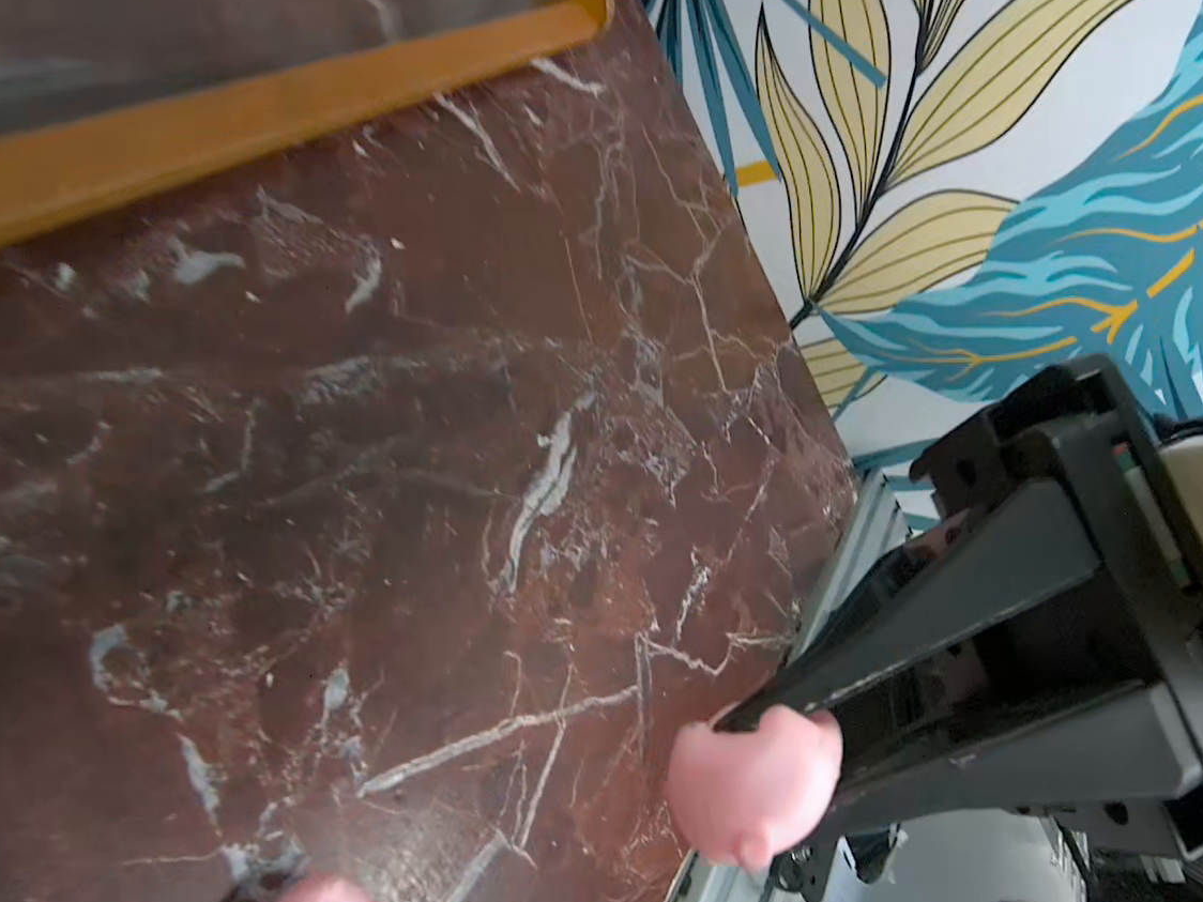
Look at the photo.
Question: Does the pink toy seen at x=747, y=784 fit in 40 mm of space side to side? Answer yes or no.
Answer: Yes.

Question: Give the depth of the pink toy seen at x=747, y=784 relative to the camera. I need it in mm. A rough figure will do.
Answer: 125

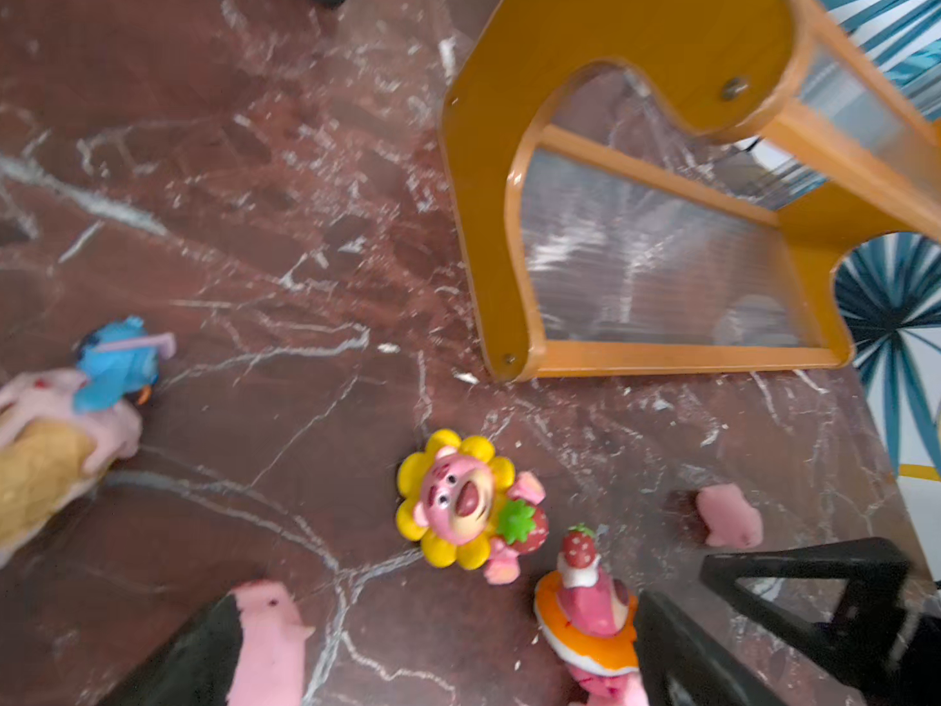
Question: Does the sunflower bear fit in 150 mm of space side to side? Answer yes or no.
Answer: Yes.

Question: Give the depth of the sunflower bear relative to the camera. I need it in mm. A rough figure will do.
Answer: 189

